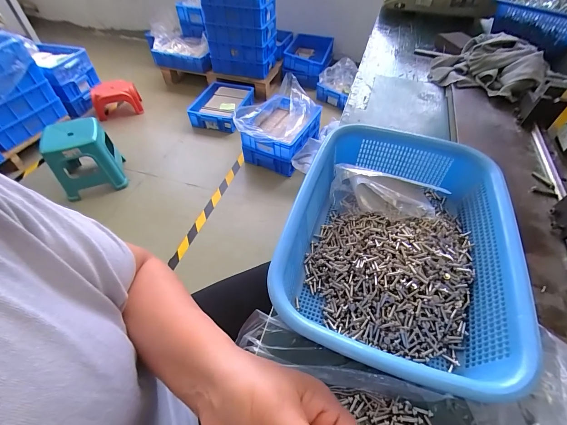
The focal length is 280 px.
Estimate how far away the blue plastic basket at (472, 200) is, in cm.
30.2
